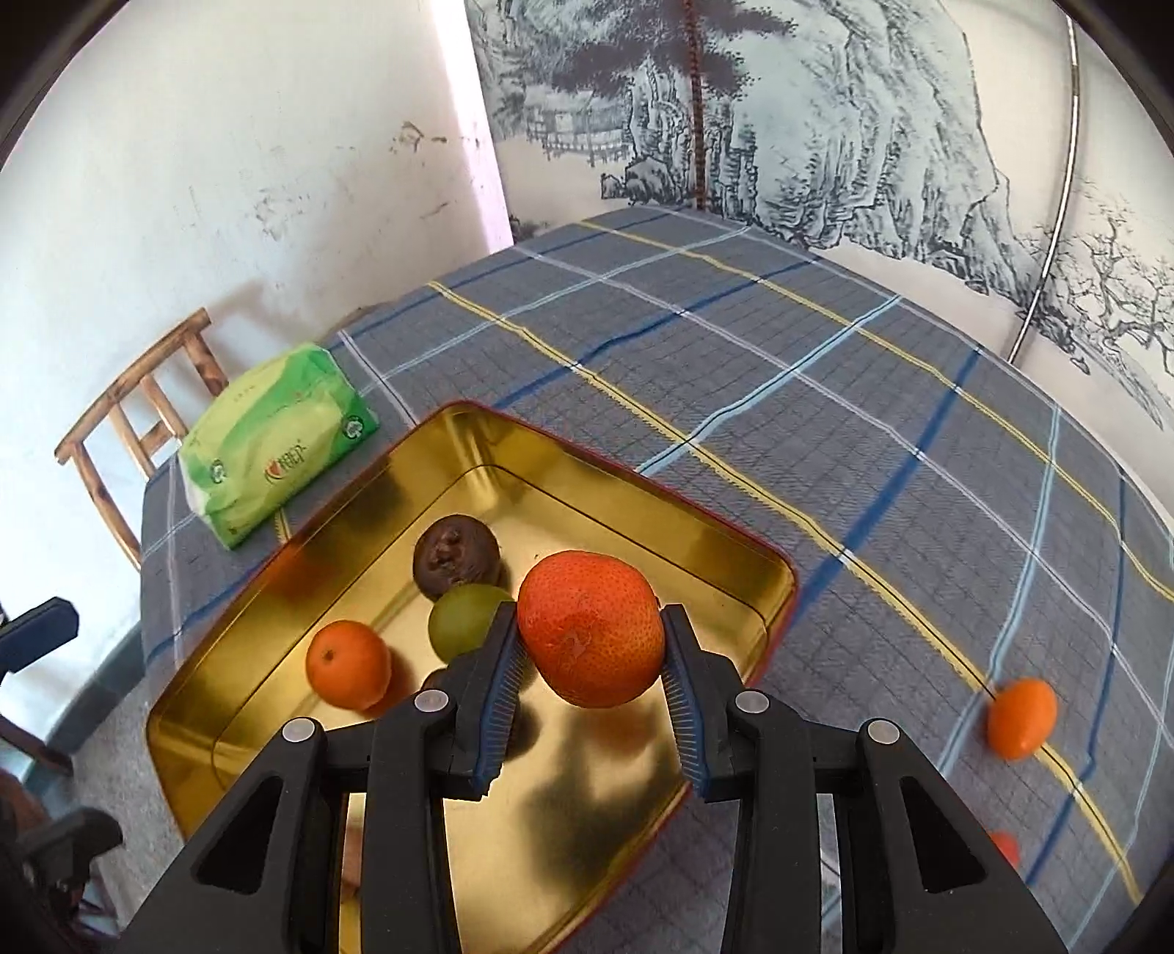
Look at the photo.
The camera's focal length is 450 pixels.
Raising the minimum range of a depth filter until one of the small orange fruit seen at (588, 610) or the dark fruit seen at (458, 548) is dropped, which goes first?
the small orange fruit
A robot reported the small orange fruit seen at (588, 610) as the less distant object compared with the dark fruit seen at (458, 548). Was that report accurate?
yes
